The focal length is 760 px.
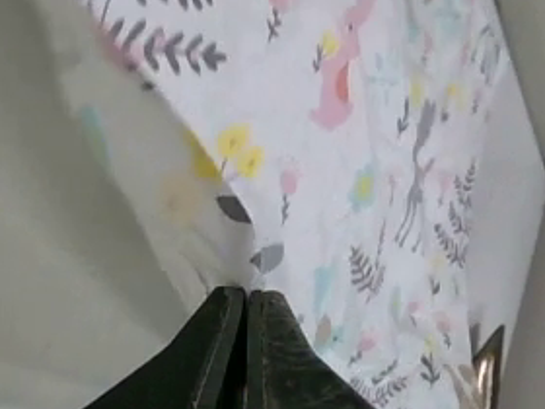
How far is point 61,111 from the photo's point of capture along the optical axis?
24.6cm

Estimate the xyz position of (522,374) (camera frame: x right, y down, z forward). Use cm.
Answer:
(31.8, 21.7, 96.2)

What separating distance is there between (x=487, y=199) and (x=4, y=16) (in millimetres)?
584

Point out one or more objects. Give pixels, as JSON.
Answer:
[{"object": "mat", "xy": [306, 36]}]

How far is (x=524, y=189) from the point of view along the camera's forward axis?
0.85m

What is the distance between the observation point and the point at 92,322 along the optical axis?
0.901 feet

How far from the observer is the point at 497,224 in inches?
30.54

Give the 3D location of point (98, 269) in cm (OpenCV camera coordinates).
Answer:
(-6.2, 2.3, 27.3)

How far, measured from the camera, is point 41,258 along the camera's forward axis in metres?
0.25

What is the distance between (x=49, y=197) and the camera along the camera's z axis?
0.814 ft

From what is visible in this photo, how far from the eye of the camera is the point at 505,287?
85.7 centimetres

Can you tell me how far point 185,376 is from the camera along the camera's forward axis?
0.10 meters

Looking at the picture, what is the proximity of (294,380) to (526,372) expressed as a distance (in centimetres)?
94.4
